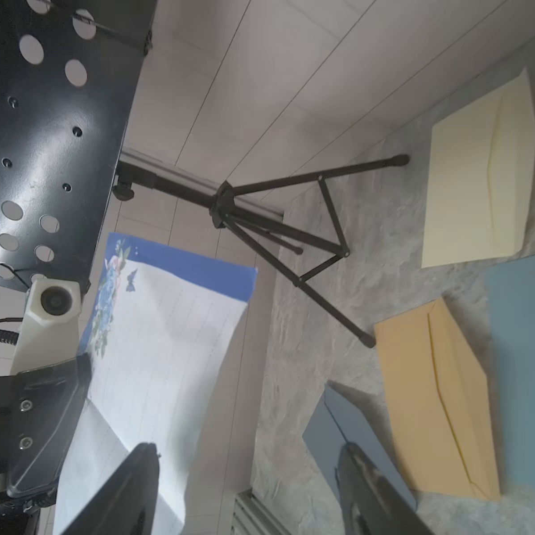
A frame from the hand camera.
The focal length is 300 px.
<question>Determine the physical width of the cream envelope located at (478, 171).</question>
<answer>13.4 centimetres</answer>
<question>What is the longest dimension of the cream envelope located at (478, 171)?</question>
<answer>22.1 centimetres</answer>
<question>between the letter paper located at (172, 324) and the cream envelope located at (478, 171) which is further from camera</question>
<answer>The cream envelope</answer>
